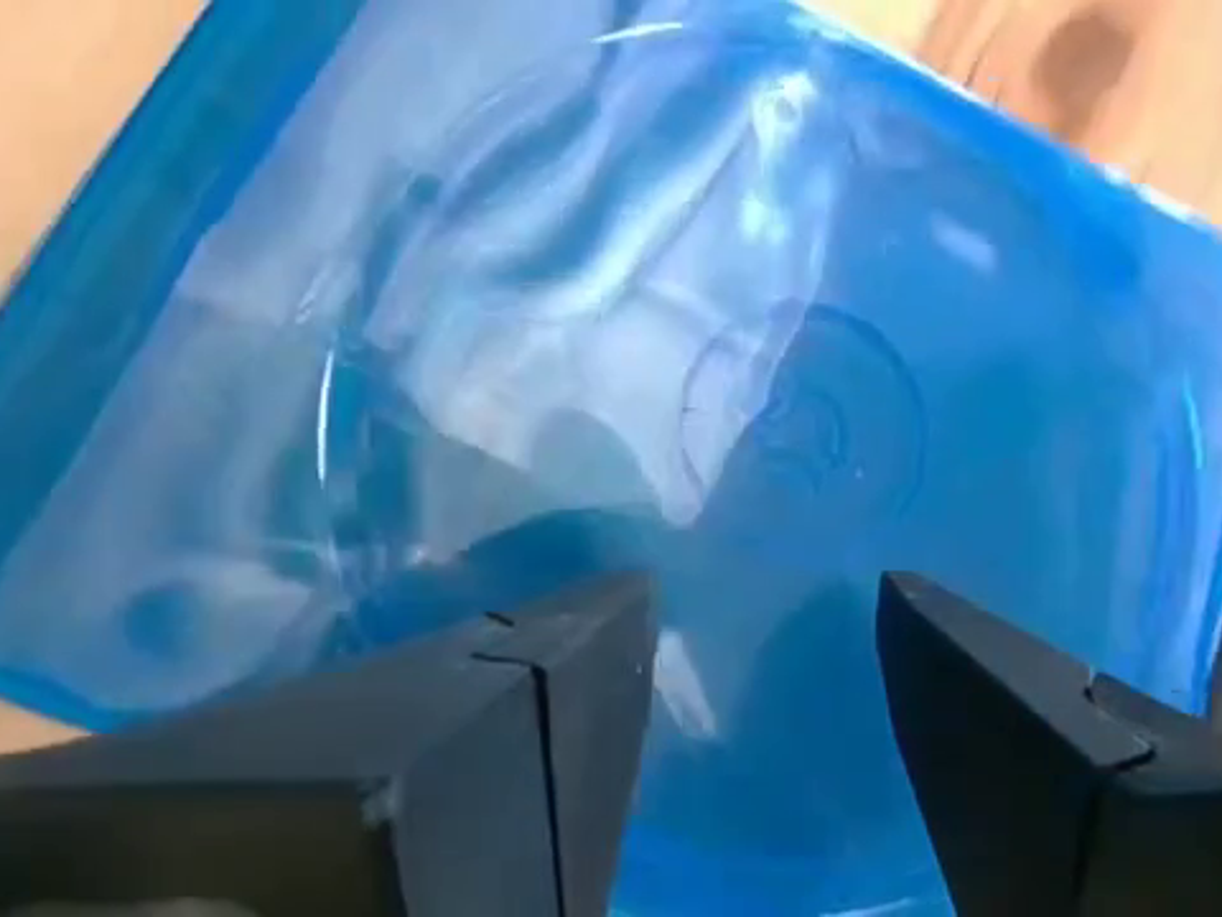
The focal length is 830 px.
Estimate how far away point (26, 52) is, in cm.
9.8
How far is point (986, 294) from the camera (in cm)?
12.2
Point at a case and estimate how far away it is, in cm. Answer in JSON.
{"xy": [709, 383], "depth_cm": 11.3}
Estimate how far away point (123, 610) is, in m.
0.09
